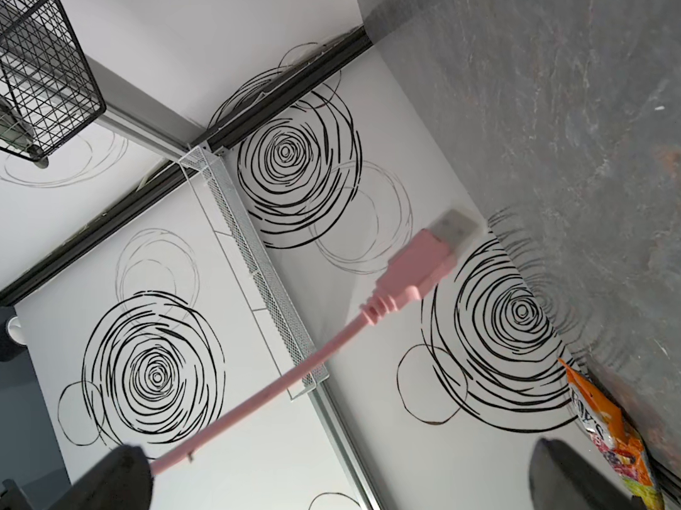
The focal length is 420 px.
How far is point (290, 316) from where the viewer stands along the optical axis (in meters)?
0.75

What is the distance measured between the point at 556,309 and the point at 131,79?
2.260ft

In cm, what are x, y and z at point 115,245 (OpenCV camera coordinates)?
(-48.3, -2.2, 90.1)

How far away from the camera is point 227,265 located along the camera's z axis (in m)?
0.84

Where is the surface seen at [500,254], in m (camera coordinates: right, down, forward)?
(0.270, -0.003, 0.719)

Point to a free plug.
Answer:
(434, 250)

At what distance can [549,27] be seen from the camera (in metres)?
0.21

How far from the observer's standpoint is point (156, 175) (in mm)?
862

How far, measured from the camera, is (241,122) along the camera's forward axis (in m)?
0.82

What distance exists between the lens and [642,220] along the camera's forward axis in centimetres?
24.0

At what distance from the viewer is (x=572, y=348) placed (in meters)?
0.59

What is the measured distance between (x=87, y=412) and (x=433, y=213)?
0.79 m

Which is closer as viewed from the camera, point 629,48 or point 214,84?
point 629,48

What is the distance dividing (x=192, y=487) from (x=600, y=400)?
706 mm

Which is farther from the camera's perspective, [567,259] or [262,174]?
[262,174]

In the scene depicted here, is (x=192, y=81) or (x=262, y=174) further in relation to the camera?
(x=262, y=174)

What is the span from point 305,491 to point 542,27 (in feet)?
2.50

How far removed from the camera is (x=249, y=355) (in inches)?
32.00
